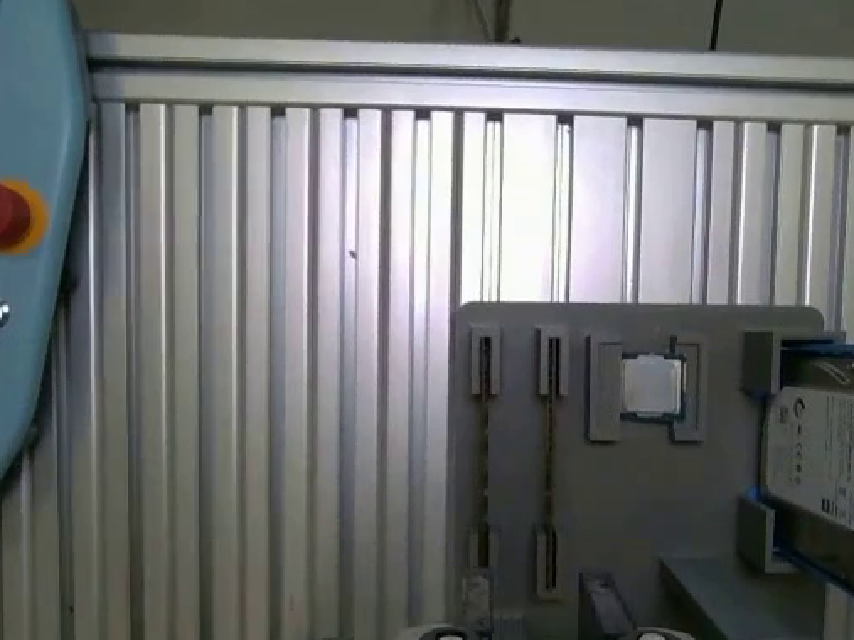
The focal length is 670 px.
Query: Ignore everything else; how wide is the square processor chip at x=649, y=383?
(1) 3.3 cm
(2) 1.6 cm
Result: 1
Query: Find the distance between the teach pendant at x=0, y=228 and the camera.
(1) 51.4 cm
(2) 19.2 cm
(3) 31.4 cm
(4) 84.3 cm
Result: 3
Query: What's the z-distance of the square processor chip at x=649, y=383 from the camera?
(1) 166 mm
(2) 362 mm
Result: 2
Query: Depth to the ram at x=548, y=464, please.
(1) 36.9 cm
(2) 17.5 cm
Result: 1
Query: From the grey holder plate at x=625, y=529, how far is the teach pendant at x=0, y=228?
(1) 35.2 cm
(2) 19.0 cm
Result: 1
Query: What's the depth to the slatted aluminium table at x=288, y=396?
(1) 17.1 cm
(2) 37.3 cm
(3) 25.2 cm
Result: 2
